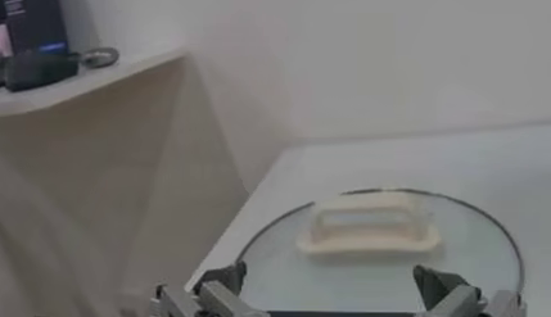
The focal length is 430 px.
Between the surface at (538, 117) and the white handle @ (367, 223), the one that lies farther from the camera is the surface at (538, 117).
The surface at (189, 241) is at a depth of 92.5 cm.
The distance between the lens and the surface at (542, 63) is 60.2 cm.
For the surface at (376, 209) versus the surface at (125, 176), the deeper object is the surface at (125, 176).
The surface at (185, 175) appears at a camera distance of 86.3 cm.
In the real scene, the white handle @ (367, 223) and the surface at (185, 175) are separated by 53.6 cm, point to point.
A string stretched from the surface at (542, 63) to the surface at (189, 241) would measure 74.0 cm.
